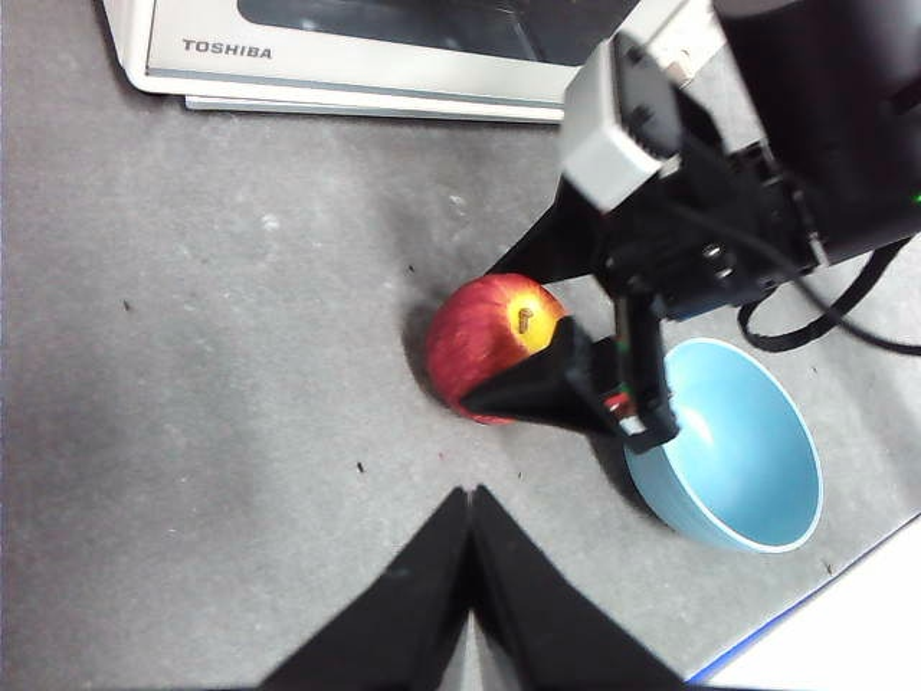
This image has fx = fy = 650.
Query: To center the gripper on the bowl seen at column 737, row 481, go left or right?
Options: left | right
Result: right
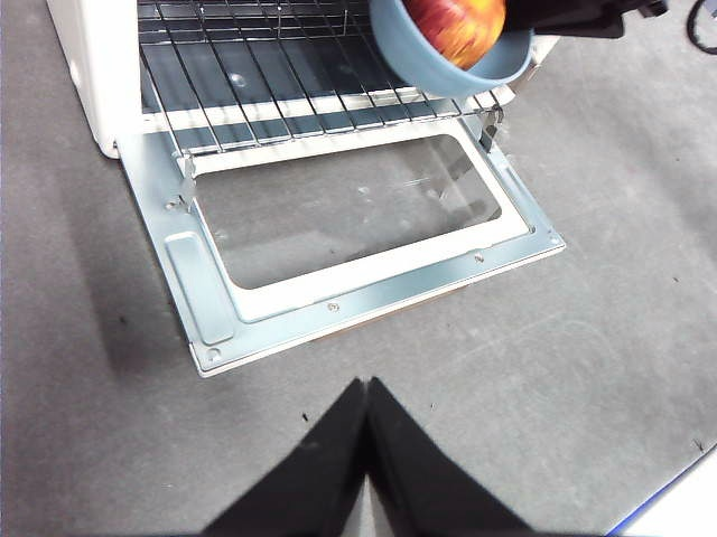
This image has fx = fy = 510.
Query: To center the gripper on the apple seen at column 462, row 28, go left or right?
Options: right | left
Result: right
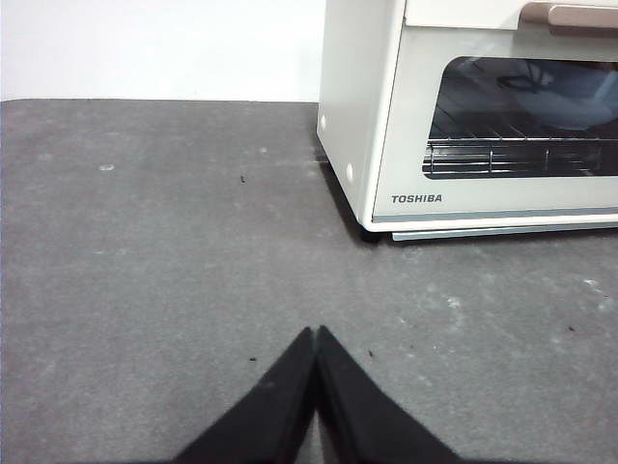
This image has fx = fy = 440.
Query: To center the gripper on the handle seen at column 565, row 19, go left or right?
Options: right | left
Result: right
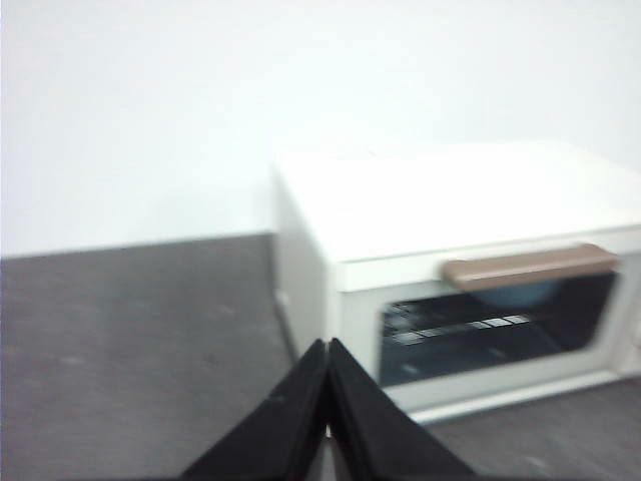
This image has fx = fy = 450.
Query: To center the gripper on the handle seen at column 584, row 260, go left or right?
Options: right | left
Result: right
